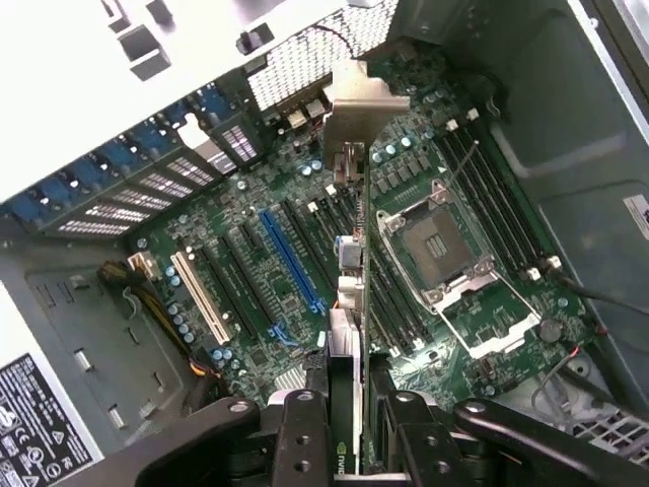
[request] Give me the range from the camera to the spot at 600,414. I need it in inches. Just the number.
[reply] 13.9
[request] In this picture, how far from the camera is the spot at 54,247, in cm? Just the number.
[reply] 25.7
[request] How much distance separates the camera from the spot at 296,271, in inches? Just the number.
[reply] 13.4
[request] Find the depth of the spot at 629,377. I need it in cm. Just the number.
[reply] 35.1
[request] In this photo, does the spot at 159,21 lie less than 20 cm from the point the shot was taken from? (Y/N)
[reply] N
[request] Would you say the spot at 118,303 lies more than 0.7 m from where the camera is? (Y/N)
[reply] N
